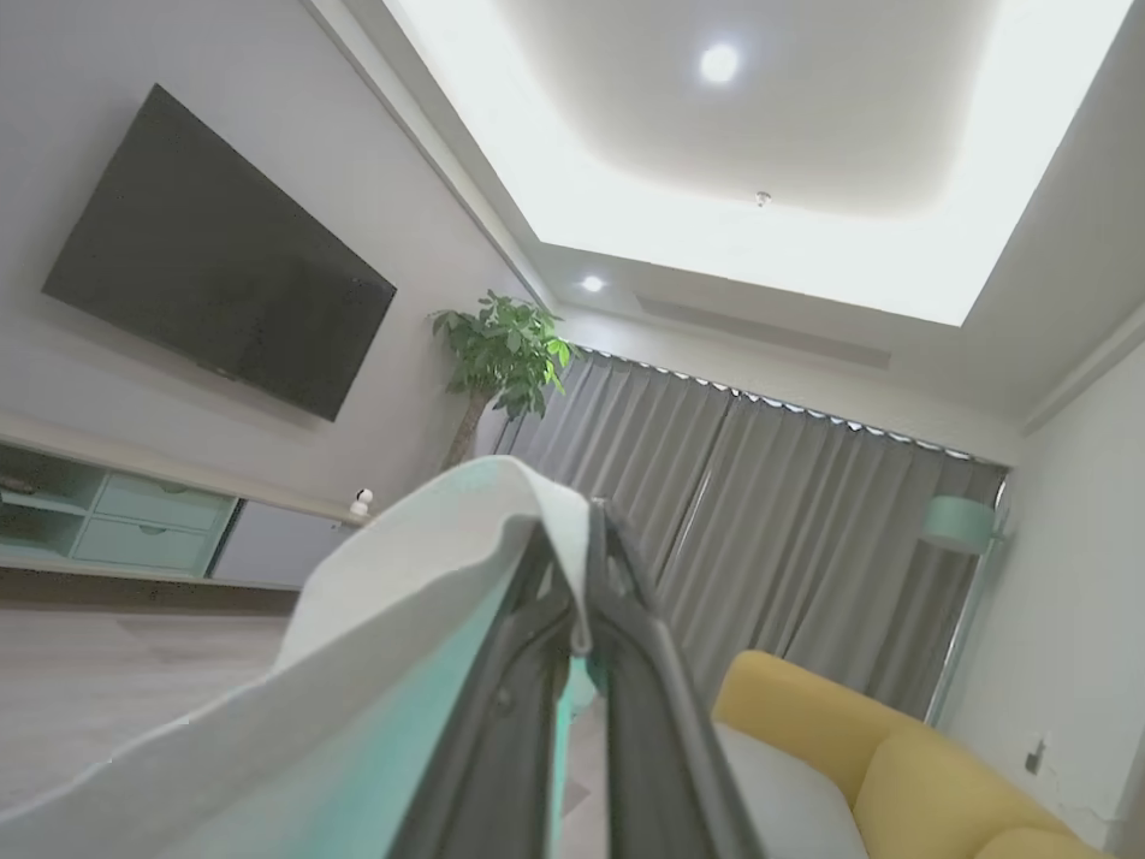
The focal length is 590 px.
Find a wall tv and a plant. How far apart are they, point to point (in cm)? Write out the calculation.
Wall tv: at (213, 292), depth ≈ 209.0 cm
Plant: at (500, 349), depth ≈ 322.3 cm
Difference across the image ≈ 88.6 cm
Depth difference = 322.3 − 209.0 = 113.3 cm
Total distance = √(difference across the image² + depth difference²) = √(88.6² + 113.3²) = 143.8 cm
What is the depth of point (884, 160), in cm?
208.7
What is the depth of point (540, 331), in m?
3.35
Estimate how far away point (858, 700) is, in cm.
237.1
